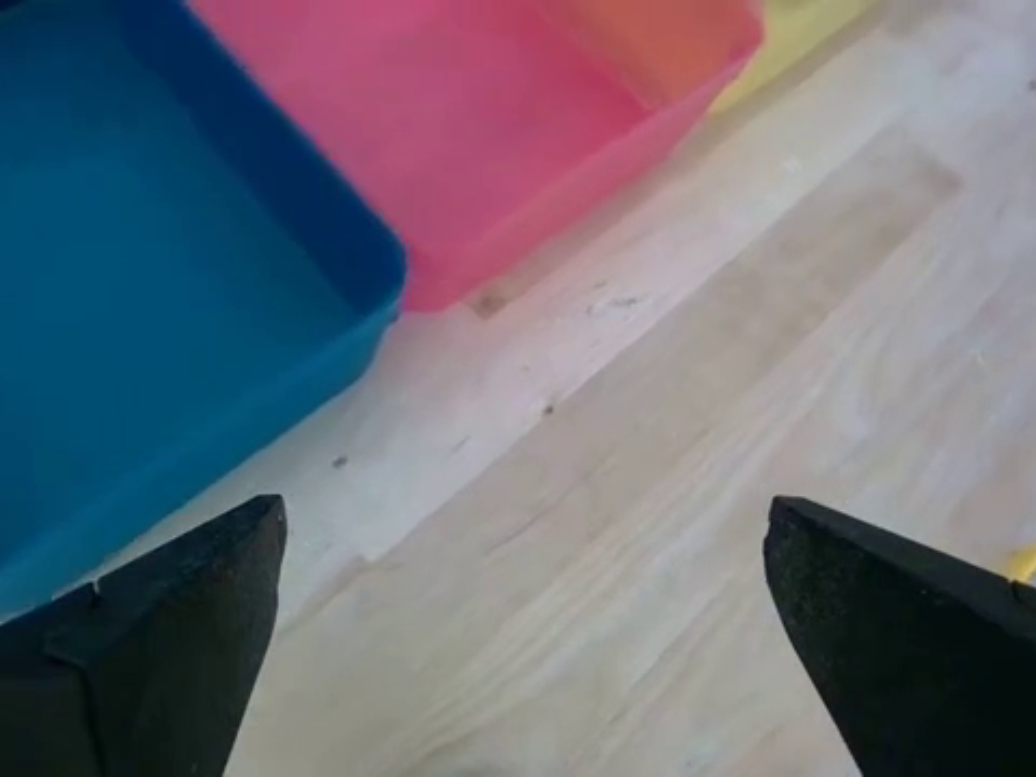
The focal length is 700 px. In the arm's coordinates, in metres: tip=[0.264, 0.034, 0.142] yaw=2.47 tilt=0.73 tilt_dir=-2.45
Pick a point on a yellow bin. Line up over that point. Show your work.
Yellow bin: at (801, 39)
Spot straight below the gripper: (406, 601)
Error right in the image: about 0.200 m
Error up in the image: about 0.285 m
Image right, in the arm's axes = (cos(yaw), sin(yaw)) = (cos(2.47), sin(2.47)) = (-0.783, 0.622)
Image up, in the arm's axes = (-sin(yaw), cos(yaw)) = (-0.622, -0.783)
Move = error right * image right + error up * image up = 0.200 * (-0.783, 0.622) + 0.285 * (-0.622, -0.783) = (-0.334, -0.099) m
Target = tip + move = (0.264, 0.034) + (-0.334, -0.099) = (-0.070, -0.065) m
Distance to move = sqrt((-0.334)^2 + (-0.099)^2) = 0.348 m
Lined up to begin with (within 0.02 m)? 0.348 >= 0.02, so no
